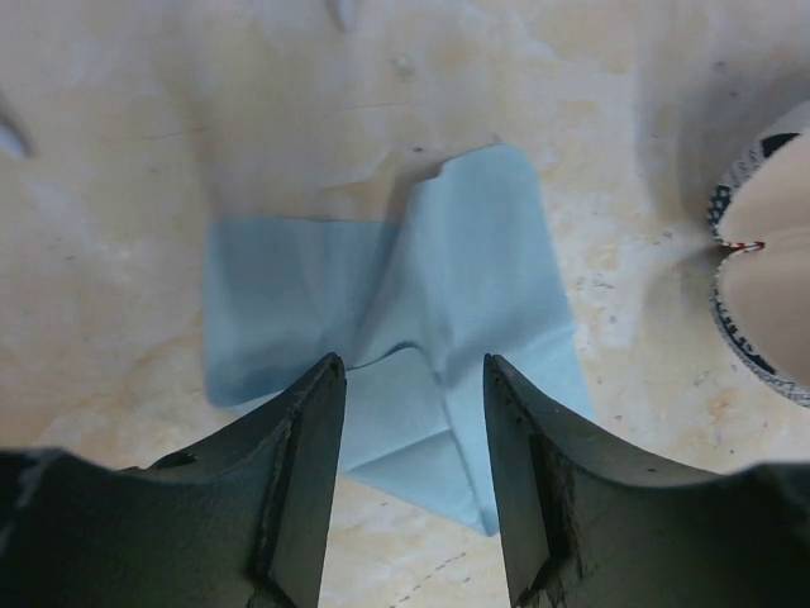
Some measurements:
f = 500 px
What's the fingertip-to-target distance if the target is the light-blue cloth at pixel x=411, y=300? 3 centimeters.
